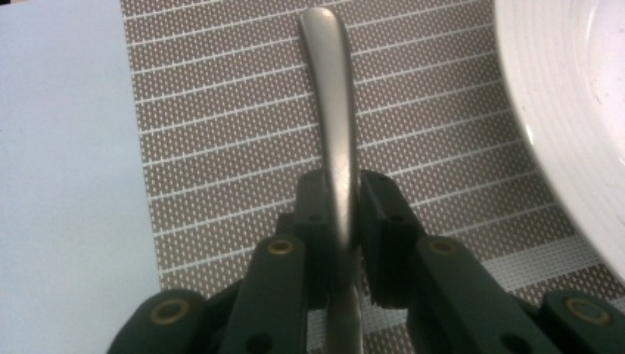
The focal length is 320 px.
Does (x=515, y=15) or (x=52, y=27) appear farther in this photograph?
(x=52, y=27)

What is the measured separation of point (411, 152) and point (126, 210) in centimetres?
10.5

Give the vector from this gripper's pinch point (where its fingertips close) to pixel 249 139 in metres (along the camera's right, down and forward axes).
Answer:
(-0.033, -0.021, 0.005)

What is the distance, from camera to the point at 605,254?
7.7cm

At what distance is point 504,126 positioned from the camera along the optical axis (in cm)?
12.2

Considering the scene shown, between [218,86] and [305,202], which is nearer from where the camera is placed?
[305,202]

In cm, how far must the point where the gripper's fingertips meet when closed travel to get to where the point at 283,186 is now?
2.0

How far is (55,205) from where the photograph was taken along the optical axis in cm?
11.4

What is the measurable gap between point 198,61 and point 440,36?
99 mm

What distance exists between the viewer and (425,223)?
0.113 metres

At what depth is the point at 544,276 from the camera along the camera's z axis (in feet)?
0.355

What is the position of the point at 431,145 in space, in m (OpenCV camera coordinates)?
(0.044, -0.012, 0.120)

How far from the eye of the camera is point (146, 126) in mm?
119

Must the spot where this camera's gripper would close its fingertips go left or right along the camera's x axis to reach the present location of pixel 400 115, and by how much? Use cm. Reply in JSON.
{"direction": "right", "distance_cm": 2.4}

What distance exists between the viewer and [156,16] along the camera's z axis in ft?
0.427

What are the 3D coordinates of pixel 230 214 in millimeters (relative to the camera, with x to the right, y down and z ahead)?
(-29, 13, 112)

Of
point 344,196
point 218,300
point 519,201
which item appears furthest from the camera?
point 519,201

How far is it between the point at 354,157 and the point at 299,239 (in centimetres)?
4.1

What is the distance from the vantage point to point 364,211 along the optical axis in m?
0.088

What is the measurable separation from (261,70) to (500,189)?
3.95 inches

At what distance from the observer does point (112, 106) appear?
12.2 cm

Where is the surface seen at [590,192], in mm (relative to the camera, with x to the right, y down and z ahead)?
(74, 4, 84)

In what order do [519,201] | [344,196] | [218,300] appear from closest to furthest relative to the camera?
[218,300], [344,196], [519,201]

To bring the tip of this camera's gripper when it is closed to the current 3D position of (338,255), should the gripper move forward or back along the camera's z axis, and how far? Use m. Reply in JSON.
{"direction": "back", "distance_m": 0.023}

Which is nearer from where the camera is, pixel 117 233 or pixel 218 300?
pixel 218 300

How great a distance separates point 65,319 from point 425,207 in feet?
0.418
